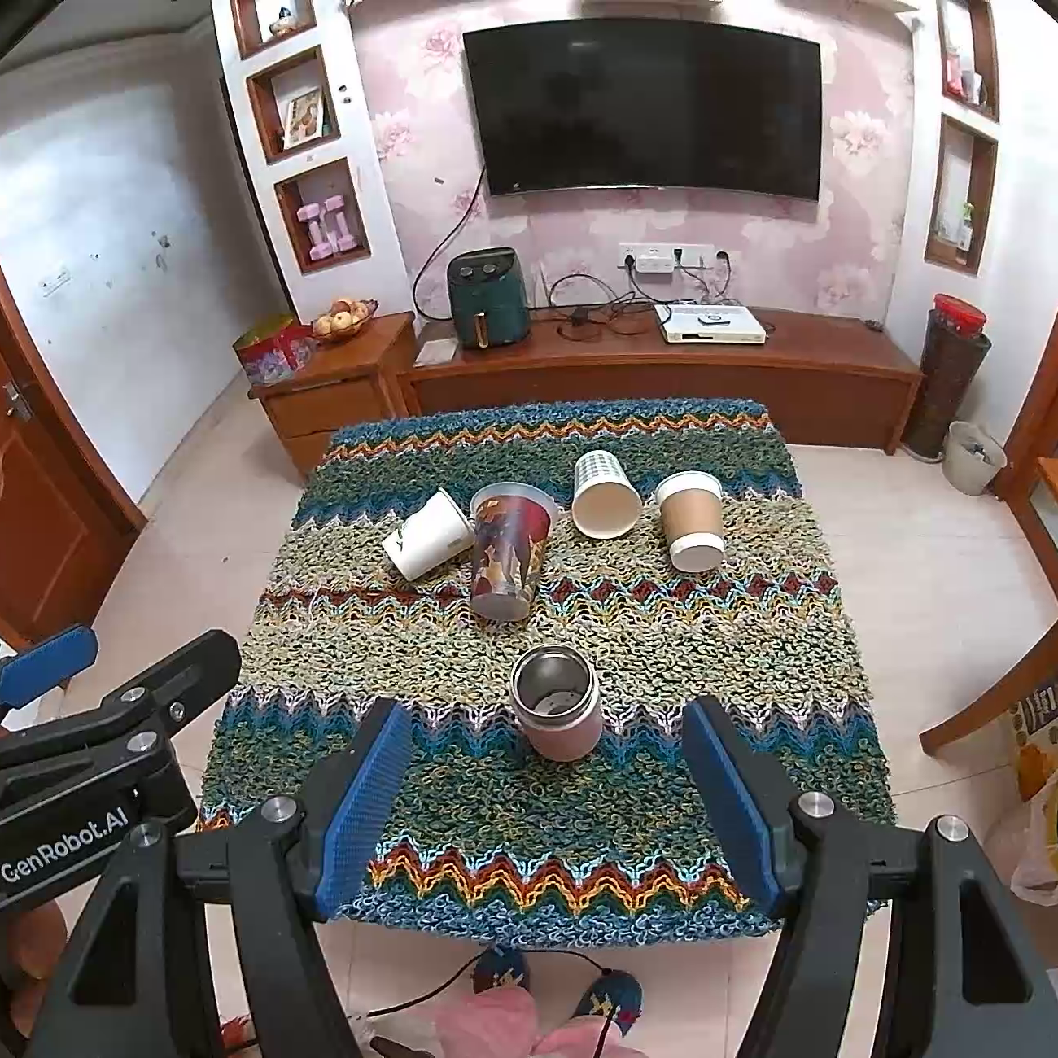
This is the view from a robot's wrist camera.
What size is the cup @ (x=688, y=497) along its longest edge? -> around 100mm
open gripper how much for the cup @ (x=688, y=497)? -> around 59mm
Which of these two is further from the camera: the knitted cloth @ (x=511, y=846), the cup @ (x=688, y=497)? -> the cup
